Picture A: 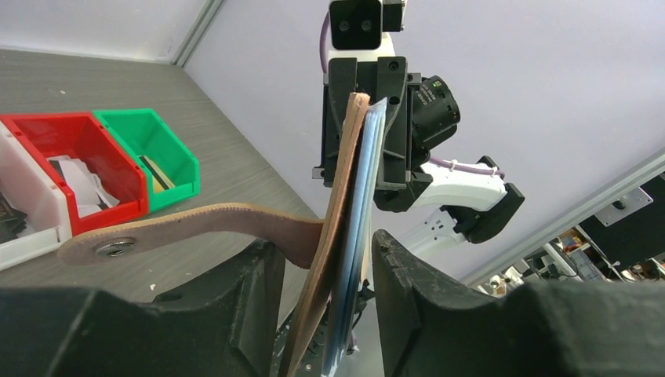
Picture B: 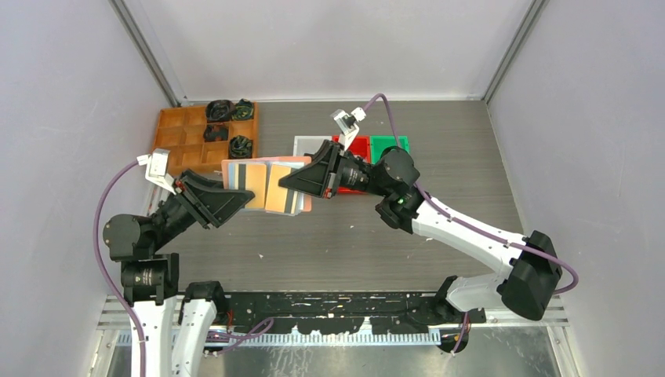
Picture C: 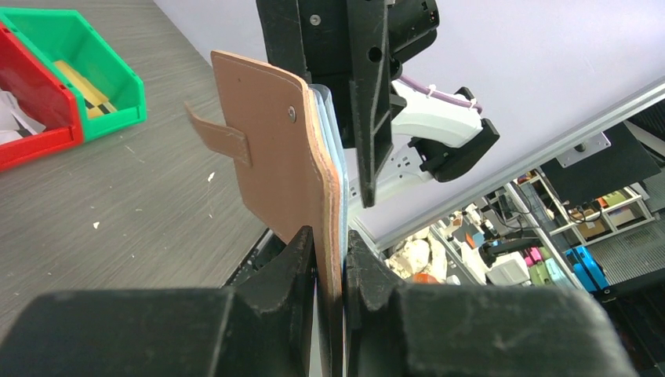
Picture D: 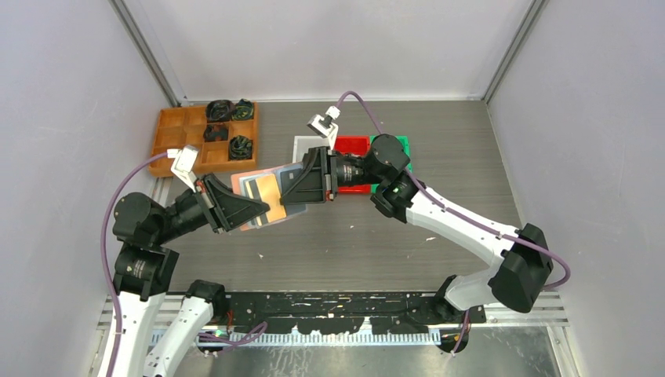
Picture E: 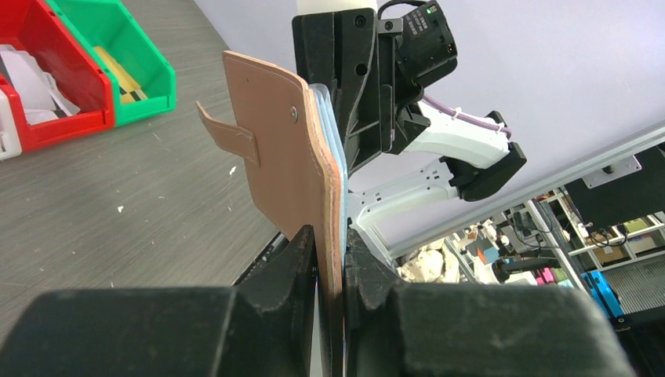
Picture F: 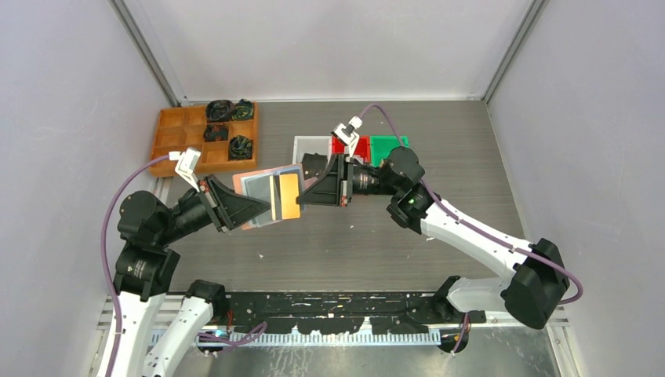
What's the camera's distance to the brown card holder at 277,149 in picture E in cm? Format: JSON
{"answer_cm": 16.1}
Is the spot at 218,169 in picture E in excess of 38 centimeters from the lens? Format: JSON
{"answer": true}
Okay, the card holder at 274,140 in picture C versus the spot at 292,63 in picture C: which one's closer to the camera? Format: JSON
{"answer": "card holder at 274,140 in picture C"}
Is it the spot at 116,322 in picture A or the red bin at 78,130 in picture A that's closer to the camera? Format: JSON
{"answer": "spot at 116,322 in picture A"}
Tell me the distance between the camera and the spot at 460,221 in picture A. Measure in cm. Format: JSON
{"answer_cm": 56.4}
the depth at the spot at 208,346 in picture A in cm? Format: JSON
{"answer_cm": 5.4}
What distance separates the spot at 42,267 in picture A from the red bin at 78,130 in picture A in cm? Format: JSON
{"answer_cm": 22.5}
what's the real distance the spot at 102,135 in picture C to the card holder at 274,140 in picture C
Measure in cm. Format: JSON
{"answer_cm": 47.6}
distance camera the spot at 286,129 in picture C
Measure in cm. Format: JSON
{"answer_cm": 14.4}
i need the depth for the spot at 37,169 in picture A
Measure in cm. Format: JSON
{"answer_cm": 41.6}
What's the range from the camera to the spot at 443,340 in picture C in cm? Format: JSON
{"answer_cm": 3.1}
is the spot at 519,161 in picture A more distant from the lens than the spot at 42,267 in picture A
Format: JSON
{"answer": true}
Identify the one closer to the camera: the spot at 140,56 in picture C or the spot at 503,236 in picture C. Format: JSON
{"answer": "spot at 140,56 in picture C"}
